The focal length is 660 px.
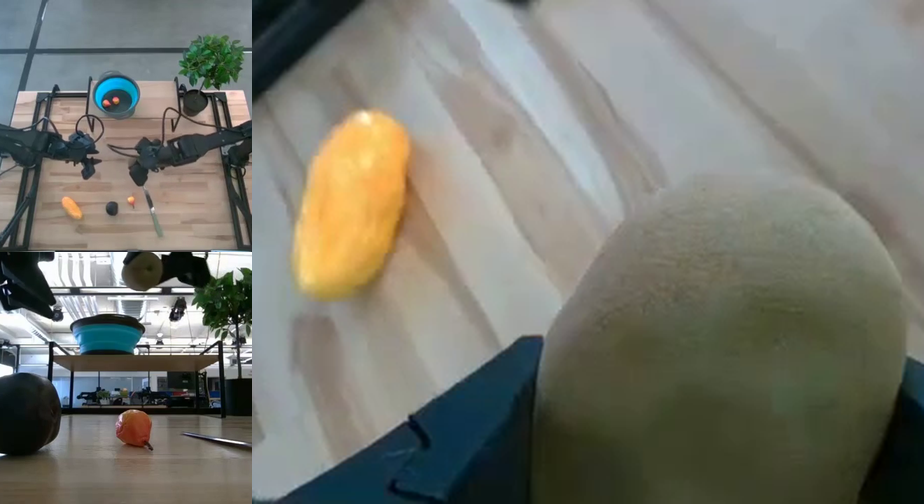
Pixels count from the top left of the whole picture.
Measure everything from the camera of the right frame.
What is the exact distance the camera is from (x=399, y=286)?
411mm

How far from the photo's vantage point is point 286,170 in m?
0.483

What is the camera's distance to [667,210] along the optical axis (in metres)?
0.084

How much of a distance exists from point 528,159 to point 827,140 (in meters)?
0.172

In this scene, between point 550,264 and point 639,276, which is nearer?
point 639,276

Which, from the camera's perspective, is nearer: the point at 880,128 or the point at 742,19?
the point at 880,128

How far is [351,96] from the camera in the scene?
0.477 m

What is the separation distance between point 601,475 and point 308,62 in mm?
506

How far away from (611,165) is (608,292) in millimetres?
296

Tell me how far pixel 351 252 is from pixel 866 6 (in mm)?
311

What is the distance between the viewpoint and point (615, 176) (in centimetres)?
36.9

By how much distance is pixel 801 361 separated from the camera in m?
0.076

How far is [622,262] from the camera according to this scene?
8.3cm

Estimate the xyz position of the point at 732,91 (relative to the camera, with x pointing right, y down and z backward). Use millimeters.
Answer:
(79, -87, -354)

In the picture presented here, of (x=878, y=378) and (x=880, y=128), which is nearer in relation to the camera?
(x=878, y=378)

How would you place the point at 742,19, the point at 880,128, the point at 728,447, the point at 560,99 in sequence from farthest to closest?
1. the point at 560,99
2. the point at 742,19
3. the point at 880,128
4. the point at 728,447

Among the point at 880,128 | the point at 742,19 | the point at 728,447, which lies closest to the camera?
the point at 728,447

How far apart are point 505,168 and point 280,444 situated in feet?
0.709

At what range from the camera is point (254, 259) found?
0.470 meters

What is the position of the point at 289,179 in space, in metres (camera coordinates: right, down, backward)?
(-0.208, -0.051, -0.479)

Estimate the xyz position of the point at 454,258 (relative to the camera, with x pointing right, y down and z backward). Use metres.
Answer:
(-0.078, 0.004, -0.399)

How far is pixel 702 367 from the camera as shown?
0.077m

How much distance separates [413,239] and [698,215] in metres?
0.356
